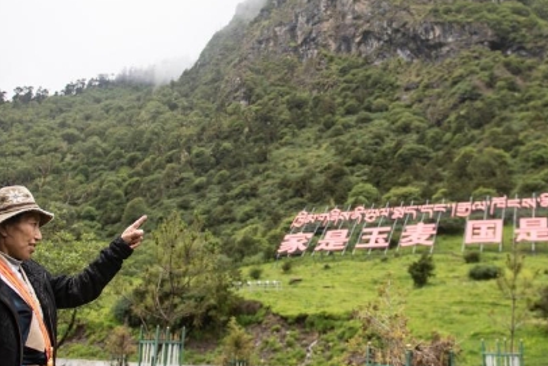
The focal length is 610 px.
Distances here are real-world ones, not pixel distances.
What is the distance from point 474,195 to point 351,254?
14826 millimetres

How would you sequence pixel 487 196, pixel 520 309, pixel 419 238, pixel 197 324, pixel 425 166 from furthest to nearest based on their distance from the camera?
pixel 425 166
pixel 487 196
pixel 419 238
pixel 197 324
pixel 520 309

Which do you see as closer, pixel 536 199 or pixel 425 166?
pixel 536 199

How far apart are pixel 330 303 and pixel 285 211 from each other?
3918cm

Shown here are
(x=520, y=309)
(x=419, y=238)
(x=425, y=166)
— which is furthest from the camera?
(x=425, y=166)

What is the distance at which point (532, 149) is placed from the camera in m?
64.0

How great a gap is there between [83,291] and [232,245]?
50974mm

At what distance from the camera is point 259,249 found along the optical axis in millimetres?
52326

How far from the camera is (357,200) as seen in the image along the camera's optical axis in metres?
62.7

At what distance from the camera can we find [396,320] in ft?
26.4

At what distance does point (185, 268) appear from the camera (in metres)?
21.2

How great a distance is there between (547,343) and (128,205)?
6098 cm

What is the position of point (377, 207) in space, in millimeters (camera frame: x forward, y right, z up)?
(58327, 9991, -2346)

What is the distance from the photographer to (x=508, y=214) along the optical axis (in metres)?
49.6

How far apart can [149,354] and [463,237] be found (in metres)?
37.3

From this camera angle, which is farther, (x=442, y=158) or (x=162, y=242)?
(x=442, y=158)

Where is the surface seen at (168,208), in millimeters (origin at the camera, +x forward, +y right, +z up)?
(78655, -13558, -3274)

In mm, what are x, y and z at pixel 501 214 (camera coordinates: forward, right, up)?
(48386, 18374, -2514)

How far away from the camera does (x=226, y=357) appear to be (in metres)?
18.9

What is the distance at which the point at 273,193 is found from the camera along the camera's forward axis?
76474 mm

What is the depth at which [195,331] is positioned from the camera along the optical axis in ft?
97.1

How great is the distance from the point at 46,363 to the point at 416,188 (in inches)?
2341
